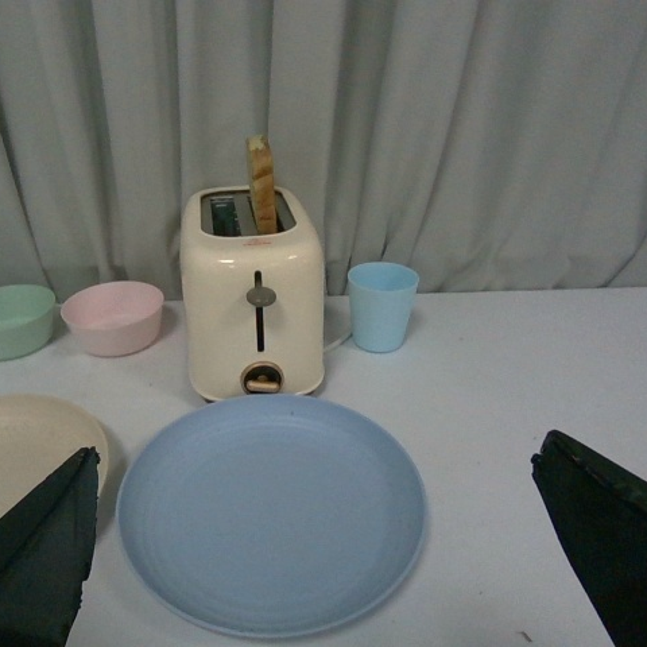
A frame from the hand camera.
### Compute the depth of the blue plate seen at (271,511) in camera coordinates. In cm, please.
Approximately 40.7 centimetres.

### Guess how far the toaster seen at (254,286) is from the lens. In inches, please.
Approximately 17.6 inches.

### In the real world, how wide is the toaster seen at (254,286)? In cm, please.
Approximately 12.5 centimetres.

